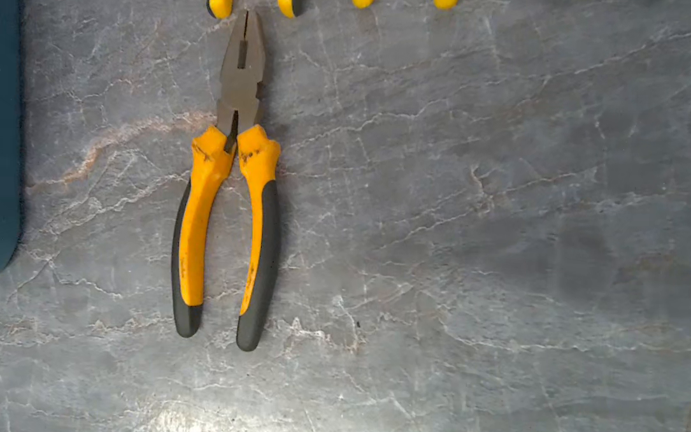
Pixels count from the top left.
From the lens, the surface at (660, 169) is about 21.5 cm away.
The camera is separated from the surface at (69, 215) by 24.6 cm.
Taking depth into account, the surface at (170, 141) and the surface at (193, 100) are 2.5 cm apart.
The surface at (483, 388) has a depth from the camera of 21.1 cm.
The camera is separated from the surface at (363, 21) by 23.7 cm.
From the lens, the surface at (373, 211) is about 22.6 cm away.
